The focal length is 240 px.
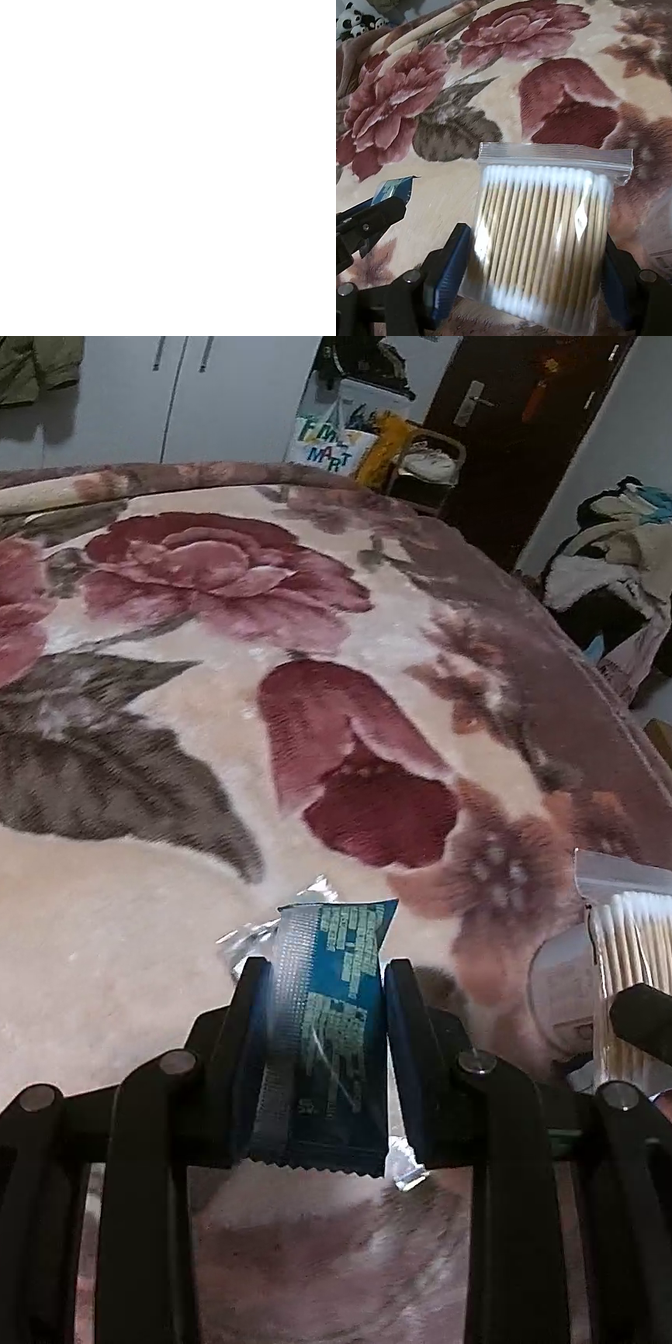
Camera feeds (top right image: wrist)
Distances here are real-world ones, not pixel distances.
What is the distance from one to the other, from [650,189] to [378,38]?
113.9 centimetres

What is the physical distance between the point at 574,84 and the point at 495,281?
1.251ft

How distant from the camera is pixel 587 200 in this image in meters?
0.091

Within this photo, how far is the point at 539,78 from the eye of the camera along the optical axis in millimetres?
438

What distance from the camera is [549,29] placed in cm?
53.8

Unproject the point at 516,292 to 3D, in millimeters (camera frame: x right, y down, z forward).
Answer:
(5, 54, 93)

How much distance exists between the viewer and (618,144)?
29.5 centimetres

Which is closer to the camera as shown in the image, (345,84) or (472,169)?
(472,169)

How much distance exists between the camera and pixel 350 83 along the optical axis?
33.19 inches

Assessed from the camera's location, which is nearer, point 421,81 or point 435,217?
point 435,217

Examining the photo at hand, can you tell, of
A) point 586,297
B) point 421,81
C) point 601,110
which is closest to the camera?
point 586,297

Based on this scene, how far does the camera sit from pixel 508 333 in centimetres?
23.5

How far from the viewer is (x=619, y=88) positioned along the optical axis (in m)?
0.350

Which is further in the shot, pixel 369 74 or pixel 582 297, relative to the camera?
pixel 369 74

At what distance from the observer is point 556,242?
9.2 cm

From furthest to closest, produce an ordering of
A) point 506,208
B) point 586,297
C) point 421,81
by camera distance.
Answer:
1. point 421,81
2. point 506,208
3. point 586,297

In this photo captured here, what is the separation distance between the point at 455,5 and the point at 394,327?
106.0 cm

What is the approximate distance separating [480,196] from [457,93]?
0.444m

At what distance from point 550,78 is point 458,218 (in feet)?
0.992

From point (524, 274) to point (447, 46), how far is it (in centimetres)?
80.3

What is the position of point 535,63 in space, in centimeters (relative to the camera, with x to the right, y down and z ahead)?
(6.4, -22.5, 47.6)

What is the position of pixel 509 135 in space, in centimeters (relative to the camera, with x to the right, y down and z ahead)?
(0.8, -5.4, 40.1)

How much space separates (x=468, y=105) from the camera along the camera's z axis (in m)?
0.485
